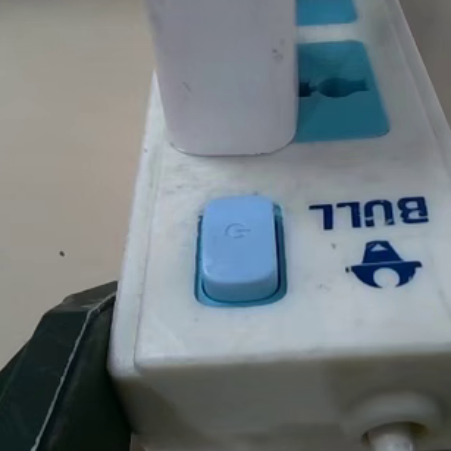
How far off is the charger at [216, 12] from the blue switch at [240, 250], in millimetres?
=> Estimated: 34 millimeters.
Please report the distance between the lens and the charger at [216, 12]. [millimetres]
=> I'd say 82 millimeters.
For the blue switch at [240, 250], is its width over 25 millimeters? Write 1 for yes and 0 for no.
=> 0
